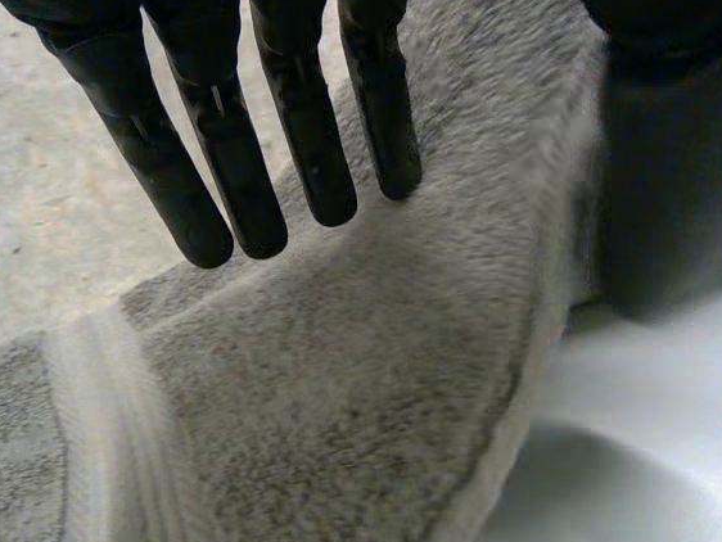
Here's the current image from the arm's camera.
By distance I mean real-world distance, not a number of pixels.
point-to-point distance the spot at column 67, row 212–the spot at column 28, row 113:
0.110 metres
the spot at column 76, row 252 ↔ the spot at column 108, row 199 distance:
0.070 metres
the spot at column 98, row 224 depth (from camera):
0.585 metres
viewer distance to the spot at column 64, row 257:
0.573 metres
